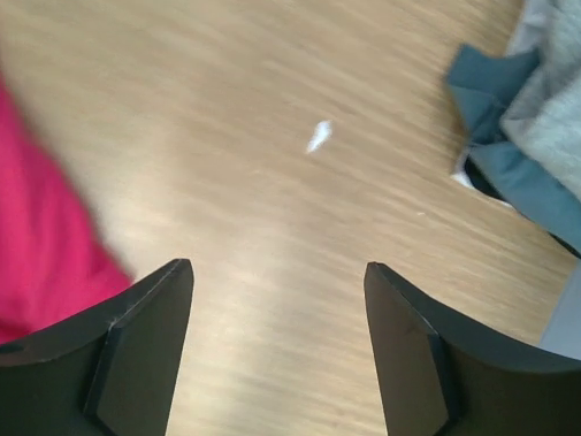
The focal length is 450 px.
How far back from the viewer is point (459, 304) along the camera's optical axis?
1.421 ft

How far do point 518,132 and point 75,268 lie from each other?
1.076 feet

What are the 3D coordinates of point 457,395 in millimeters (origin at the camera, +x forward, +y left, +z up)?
(72, -26, -28)

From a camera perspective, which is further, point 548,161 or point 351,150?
point 351,150

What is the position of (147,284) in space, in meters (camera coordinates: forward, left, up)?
(0.114, 0.036, -0.017)

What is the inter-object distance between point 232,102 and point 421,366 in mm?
299

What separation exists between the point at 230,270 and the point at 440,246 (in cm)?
19.3

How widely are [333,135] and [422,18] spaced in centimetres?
12.5

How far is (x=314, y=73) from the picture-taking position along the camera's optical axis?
36.4cm

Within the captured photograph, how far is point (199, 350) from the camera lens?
1.246ft

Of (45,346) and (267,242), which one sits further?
(267,242)

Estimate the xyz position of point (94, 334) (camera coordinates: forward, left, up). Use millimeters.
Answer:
(81, 35, -21)

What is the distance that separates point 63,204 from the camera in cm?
31.5

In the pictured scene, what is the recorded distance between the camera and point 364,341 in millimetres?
415

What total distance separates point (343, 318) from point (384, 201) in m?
0.110

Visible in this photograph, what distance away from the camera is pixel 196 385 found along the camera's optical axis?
38.5 centimetres

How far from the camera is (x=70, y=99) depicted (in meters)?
0.325

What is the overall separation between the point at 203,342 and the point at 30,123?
216 millimetres

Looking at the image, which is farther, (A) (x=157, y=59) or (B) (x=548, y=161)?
(A) (x=157, y=59)

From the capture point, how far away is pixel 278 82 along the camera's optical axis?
359 millimetres

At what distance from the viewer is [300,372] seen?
40.6 cm

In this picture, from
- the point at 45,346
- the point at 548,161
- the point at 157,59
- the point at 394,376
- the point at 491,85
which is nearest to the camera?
the point at 45,346

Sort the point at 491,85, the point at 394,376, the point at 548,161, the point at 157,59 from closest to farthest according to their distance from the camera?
the point at 394,376
the point at 548,161
the point at 157,59
the point at 491,85
